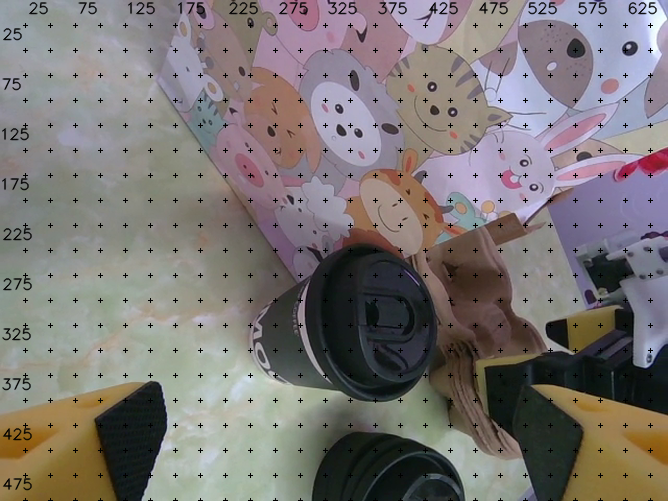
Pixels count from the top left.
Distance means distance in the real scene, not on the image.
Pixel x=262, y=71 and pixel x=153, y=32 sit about 0.156 meters from each other.
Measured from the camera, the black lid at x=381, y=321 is 0.213 meters away.
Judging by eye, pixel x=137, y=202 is 0.286 meters from the camera.
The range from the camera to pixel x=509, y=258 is 0.536 meters.
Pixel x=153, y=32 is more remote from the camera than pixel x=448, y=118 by 0.144 meters.
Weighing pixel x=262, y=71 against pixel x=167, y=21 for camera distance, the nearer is pixel x=262, y=71.
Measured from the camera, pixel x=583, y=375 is 0.244 meters away.
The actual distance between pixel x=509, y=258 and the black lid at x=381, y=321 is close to 0.383 meters.
